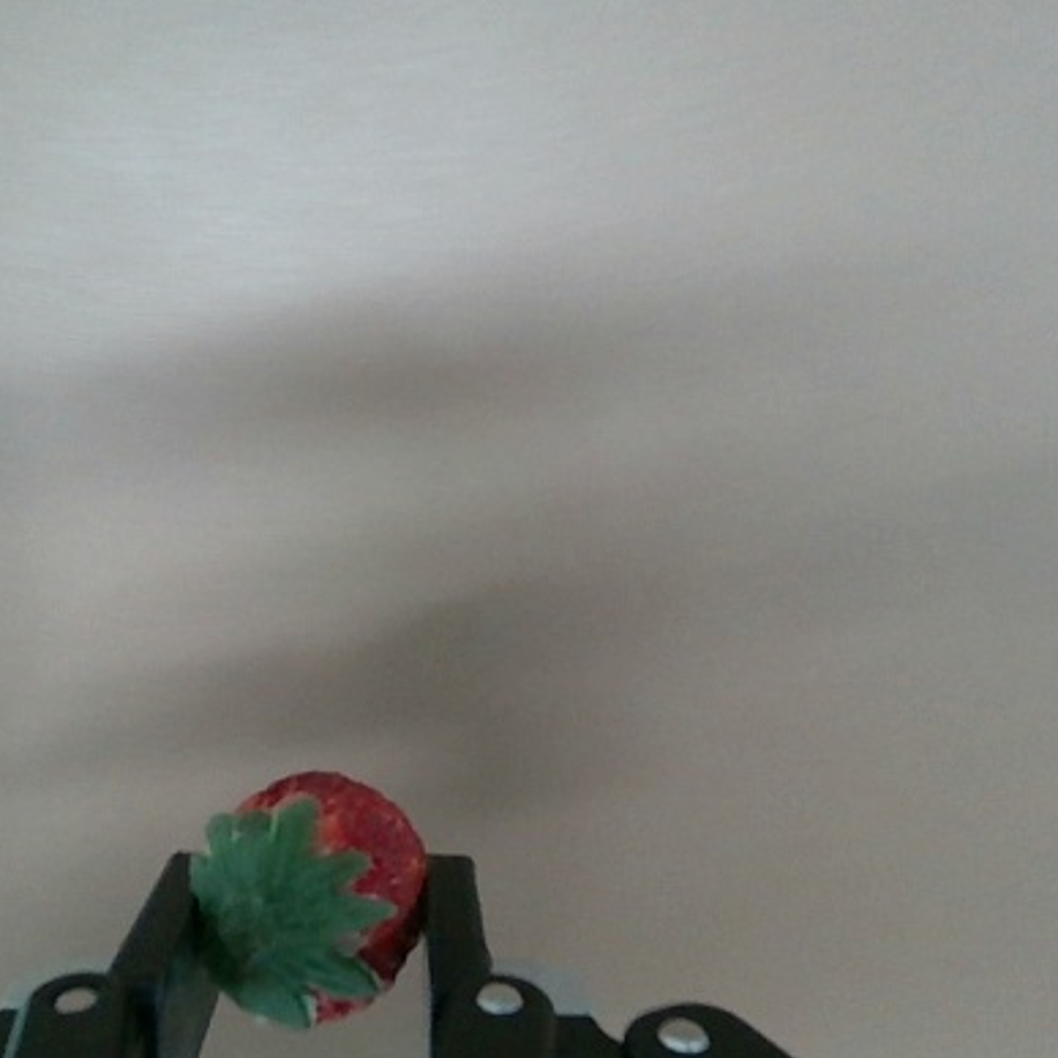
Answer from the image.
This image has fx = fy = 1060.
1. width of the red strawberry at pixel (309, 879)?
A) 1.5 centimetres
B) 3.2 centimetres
B
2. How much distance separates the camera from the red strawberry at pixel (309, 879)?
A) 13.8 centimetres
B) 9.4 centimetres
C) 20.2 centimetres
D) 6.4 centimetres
A
